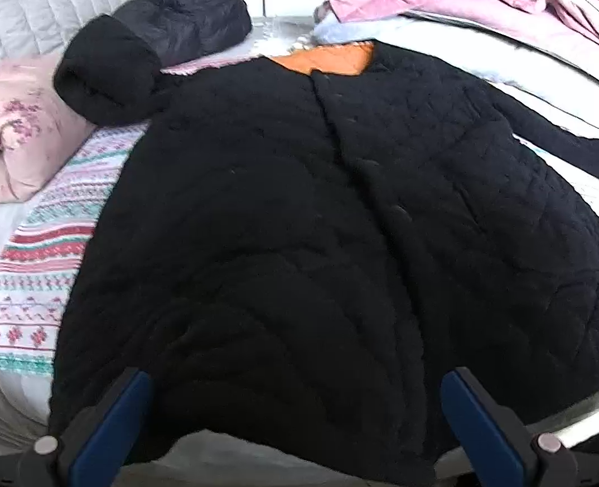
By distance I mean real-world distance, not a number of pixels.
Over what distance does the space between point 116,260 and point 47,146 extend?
0.262m

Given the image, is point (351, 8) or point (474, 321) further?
point (351, 8)

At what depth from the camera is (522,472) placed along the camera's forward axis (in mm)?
52

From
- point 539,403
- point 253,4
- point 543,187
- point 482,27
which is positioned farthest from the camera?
point 253,4

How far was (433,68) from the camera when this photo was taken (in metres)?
0.516

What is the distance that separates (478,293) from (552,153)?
443 mm

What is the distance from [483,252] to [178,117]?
0.365 meters

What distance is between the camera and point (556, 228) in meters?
0.260

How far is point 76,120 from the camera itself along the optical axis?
365 mm

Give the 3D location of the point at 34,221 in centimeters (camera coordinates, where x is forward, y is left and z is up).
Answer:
(30.5, 30.0, 3.4)

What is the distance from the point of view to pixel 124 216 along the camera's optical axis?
0.805ft

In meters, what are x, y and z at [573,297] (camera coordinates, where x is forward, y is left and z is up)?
(0.217, -0.228, -0.037)

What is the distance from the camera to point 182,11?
2.194ft

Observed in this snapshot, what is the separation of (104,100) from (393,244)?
1.312ft

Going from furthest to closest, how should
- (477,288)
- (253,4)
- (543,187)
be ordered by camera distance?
1. (253,4)
2. (543,187)
3. (477,288)

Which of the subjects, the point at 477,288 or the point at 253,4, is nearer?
the point at 477,288

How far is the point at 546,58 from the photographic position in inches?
20.13

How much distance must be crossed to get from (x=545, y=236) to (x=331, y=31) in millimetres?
603

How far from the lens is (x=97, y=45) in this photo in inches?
13.20

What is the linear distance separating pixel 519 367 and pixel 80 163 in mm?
521

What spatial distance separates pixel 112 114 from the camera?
395mm

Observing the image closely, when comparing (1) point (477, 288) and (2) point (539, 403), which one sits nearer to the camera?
(2) point (539, 403)

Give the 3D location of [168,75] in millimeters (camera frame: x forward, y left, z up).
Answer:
(445, 192, 256)
